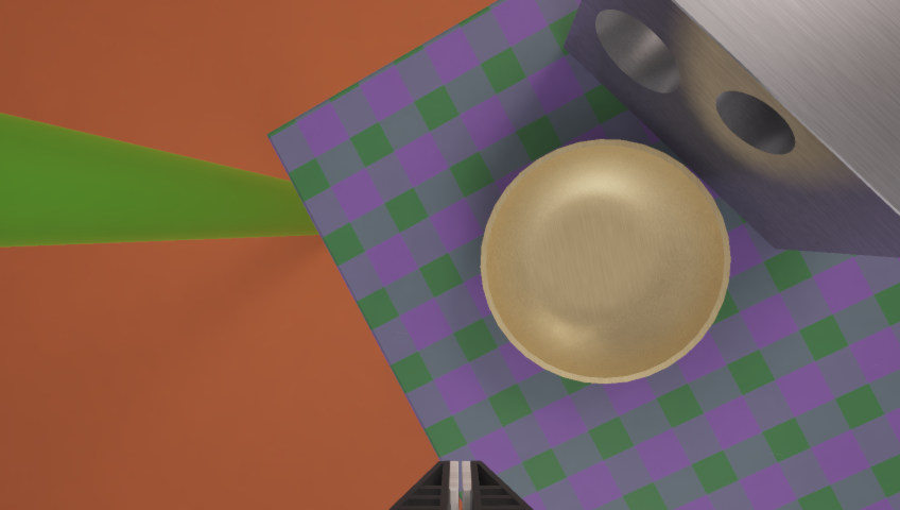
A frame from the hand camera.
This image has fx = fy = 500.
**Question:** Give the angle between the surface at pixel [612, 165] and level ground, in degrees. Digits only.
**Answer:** 46

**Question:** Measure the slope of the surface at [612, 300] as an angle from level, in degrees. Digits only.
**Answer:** 0

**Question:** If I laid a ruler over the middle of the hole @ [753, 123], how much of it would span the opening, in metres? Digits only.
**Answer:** 0.03

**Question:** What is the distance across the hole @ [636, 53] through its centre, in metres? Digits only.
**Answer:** 0.05

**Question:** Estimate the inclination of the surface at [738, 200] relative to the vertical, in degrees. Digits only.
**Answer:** 0

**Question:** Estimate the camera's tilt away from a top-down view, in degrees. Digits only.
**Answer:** 6

